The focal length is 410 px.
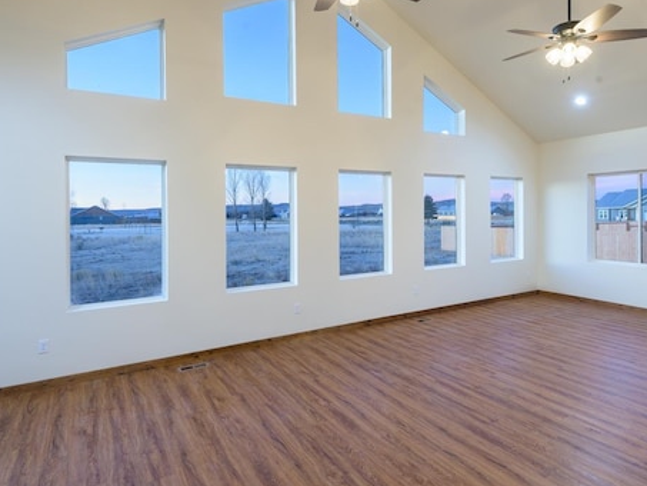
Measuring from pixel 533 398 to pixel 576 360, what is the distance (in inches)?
44.9

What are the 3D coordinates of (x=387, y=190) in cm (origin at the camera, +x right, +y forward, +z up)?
(94, 579, 75)

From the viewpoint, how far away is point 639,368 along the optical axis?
12.3ft

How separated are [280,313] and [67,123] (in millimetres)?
2851

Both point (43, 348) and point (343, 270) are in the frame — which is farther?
point (343, 270)

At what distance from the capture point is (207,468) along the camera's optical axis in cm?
269

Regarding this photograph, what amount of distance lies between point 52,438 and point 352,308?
3.28 m

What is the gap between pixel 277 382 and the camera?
154 inches

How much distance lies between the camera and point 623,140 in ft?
19.1

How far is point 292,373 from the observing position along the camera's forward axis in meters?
4.11

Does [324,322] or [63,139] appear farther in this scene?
[324,322]

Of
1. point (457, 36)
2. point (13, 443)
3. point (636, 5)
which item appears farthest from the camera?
point (457, 36)

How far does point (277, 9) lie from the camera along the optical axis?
500 cm

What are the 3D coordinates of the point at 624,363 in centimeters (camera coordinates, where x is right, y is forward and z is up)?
(302, 387, -121)

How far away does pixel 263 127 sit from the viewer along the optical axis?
4.85 metres

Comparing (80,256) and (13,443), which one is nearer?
(13,443)

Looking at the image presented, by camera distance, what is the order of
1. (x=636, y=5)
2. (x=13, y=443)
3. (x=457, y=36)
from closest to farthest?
(x=13, y=443) < (x=636, y=5) < (x=457, y=36)

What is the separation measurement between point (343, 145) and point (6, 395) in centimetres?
411

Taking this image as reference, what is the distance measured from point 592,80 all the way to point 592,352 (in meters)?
3.53

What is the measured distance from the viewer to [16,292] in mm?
3946

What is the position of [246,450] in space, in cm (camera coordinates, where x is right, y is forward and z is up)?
(-48, 284, -134)

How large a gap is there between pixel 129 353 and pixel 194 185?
1.78 meters

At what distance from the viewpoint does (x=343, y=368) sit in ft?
13.7
